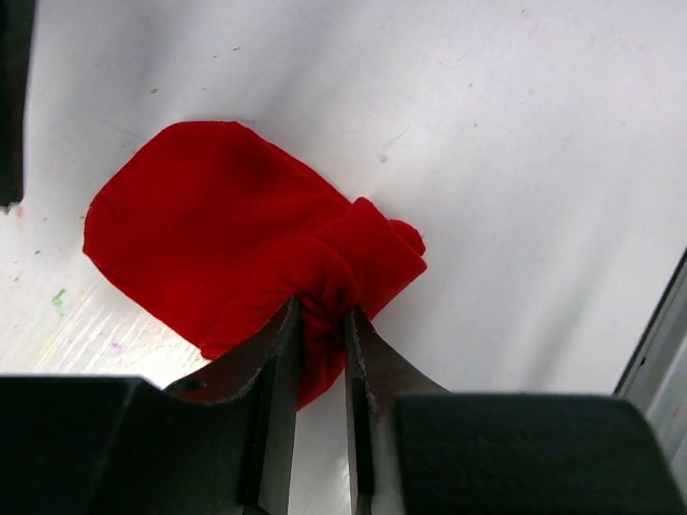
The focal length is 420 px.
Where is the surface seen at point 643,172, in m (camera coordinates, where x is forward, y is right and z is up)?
(0.189, 0.137, 0.040)

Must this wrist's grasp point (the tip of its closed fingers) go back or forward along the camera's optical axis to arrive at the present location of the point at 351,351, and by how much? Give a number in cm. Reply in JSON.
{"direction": "back", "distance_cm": 5.3}

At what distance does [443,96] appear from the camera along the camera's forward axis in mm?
186

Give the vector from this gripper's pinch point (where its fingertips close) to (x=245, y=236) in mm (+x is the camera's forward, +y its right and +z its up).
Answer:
(2, -29, 26)

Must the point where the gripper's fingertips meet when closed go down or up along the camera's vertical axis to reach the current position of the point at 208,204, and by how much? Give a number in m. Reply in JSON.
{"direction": "up", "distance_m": 0.038}

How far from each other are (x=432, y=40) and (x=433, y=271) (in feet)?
0.34

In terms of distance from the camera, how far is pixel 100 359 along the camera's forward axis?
16.3 centimetres

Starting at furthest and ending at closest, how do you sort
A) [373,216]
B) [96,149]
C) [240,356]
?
[96,149] → [373,216] → [240,356]

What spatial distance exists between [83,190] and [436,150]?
148 mm

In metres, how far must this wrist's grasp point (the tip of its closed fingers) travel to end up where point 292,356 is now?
0.06

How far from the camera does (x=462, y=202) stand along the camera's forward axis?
0.593 ft

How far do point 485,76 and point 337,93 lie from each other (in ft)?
0.22

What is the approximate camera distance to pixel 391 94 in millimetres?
184

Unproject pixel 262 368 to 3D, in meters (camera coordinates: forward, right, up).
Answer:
(0.085, -0.016, -0.022)

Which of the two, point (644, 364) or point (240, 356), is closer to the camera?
point (240, 356)

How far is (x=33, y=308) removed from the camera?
0.16 metres

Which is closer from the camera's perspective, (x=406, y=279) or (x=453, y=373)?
(x=406, y=279)

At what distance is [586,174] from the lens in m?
0.19

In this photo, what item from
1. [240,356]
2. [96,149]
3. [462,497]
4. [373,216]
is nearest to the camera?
[462,497]

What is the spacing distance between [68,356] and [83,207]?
6.0 centimetres

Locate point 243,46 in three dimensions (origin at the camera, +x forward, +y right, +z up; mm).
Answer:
(181, -43, 93)

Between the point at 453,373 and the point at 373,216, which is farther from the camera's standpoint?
the point at 453,373

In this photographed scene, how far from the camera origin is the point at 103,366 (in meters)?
0.16

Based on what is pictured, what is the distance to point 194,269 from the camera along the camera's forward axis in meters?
0.15

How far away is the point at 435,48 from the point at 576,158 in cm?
8.0

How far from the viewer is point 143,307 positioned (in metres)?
0.15

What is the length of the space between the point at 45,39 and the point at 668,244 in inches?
11.19
